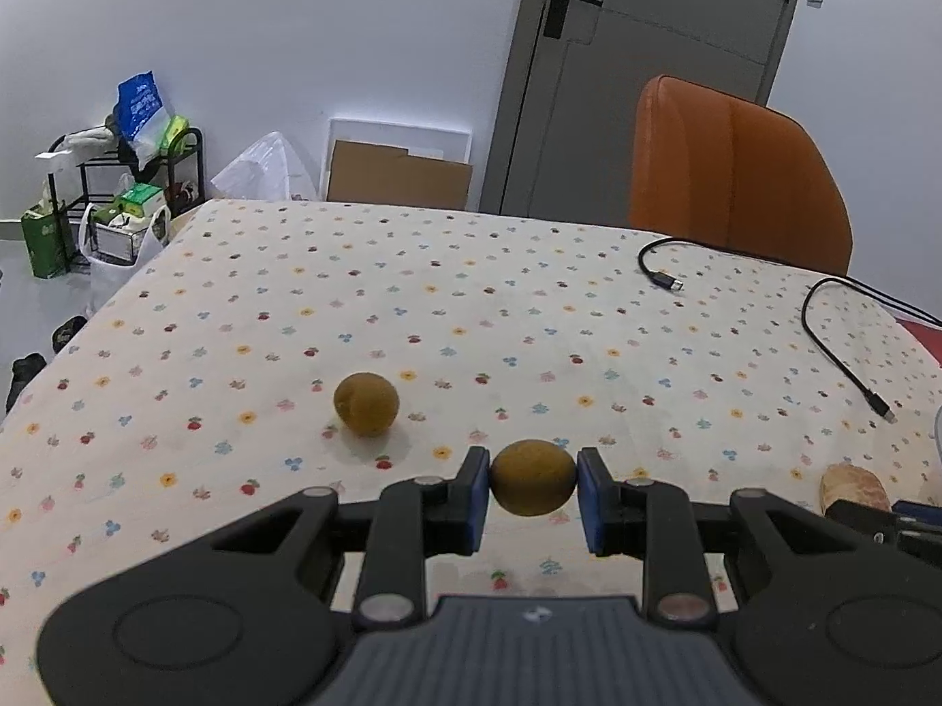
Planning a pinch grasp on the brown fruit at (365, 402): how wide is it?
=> It measures about 1.1 inches.
